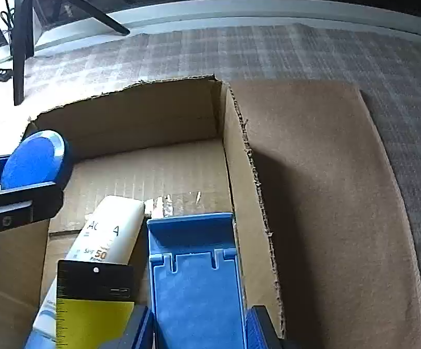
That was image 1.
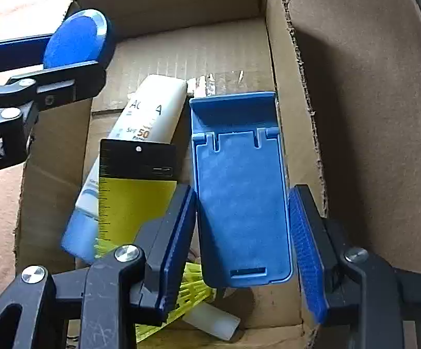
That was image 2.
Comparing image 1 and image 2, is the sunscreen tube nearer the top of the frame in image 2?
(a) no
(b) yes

(b)

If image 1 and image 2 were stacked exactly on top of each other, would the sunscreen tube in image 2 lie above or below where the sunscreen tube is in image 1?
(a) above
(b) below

(a)

